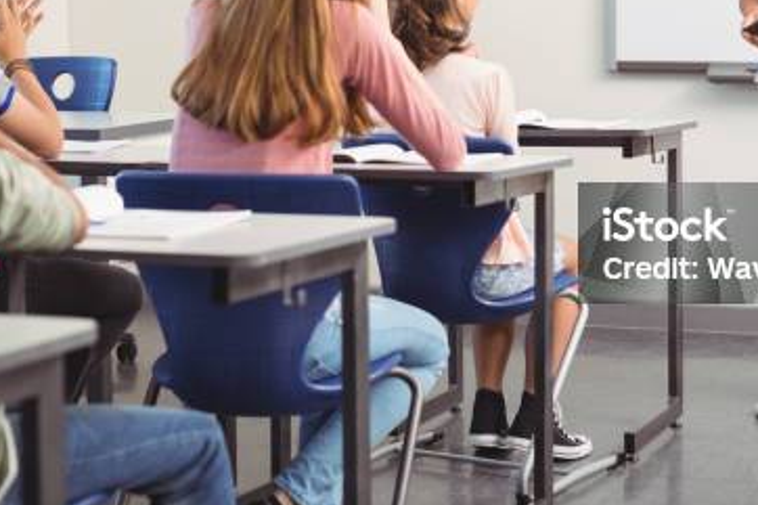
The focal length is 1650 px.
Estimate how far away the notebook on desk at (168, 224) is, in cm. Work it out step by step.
Edges: (91, 224), (237, 223)
Physical span ≈ 18.8 cm
Span in the image = √((237 − 91)² + (224 − 223)²) = 146 px
Depth = focal length × physical span ÷ span in the image = 1650 × 18.8 ÷ 146 = 212.5 cm
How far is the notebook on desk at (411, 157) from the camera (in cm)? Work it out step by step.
Edges: (338, 151), (510, 155)
Physical span ≈ 32.9 cm
Span in the image = √((510 − 338)² + (155 − 151)²) = 172 px
Depth = focal length × physical span ÷ span in the image = 1650 × 32.9 ÷ 172 = 315.6 cm
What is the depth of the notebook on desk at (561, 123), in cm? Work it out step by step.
Edges: (515, 116), (625, 125)
Physical span ≈ 26.3 cm
Span in the image = √((625 − 515)² + (125 − 116)²) = 110 px
Depth = focal length × physical span ÷ span in the image = 1650 × 26.3 ÷ 110 = 394.5 cm
